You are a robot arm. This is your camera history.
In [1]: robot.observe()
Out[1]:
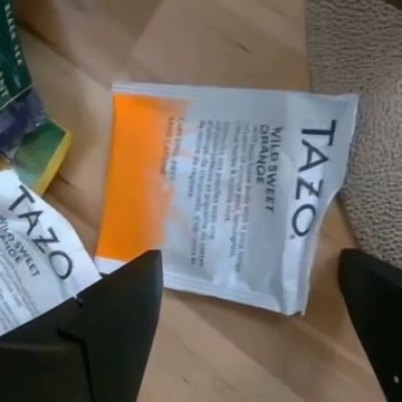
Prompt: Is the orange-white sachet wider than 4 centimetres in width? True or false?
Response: true

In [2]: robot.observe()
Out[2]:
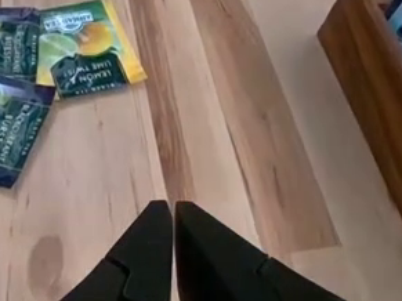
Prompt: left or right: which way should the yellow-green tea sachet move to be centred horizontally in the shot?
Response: right

